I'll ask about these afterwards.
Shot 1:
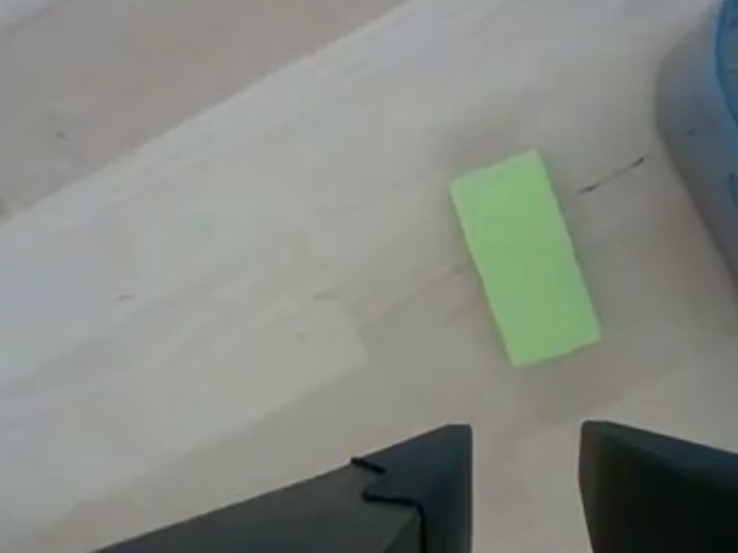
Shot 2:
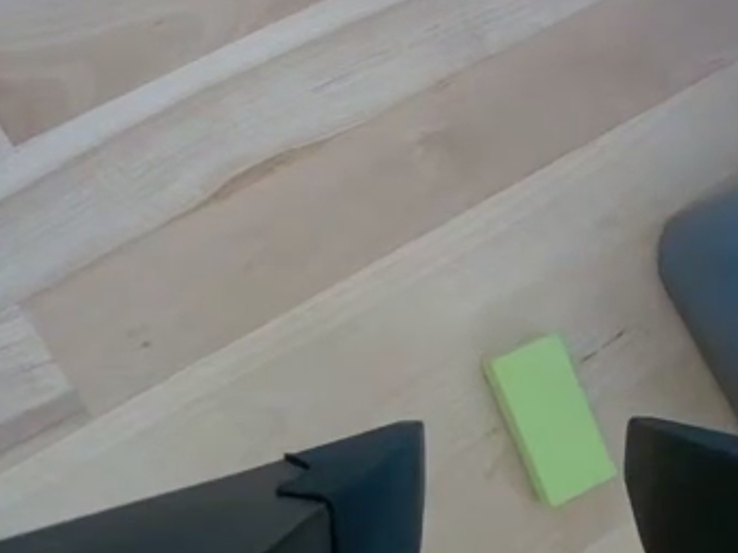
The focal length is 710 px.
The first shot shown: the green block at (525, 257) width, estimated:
29mm
